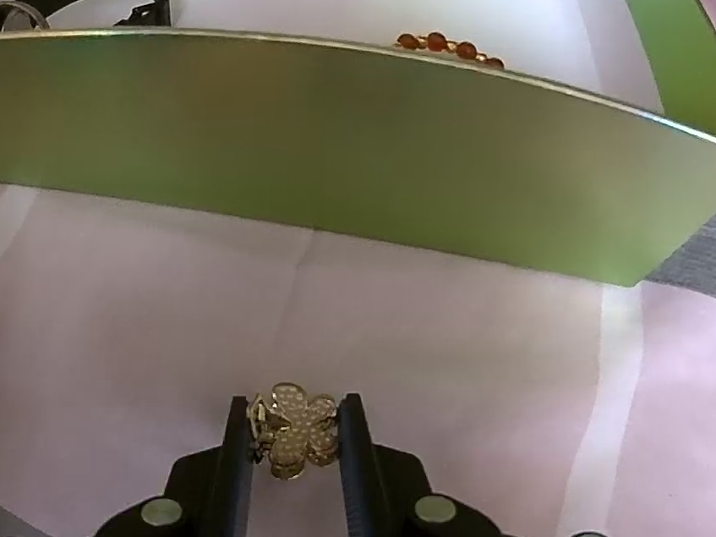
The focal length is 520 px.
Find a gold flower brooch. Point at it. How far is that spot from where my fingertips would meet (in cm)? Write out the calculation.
Where the fingertips would meet: at (303, 424), depth ≈ 12.9 cm
Gold flower brooch: at (295, 432), depth ≈ 11.4 cm
Forward = object depth - fingertip depth = 11.4 - 12.9 = -1.5 cm
Right of the fingertips ≈ -0.2 cm
Down from the fingertips ≈ -0.2 cm
Distance = √(forward² + right² + down²) = √((-1.5)² + (-0.2)² + (-0.2)²) = 1.5 cm
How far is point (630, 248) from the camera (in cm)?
12.4
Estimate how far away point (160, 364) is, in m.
0.139
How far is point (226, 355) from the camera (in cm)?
14.0
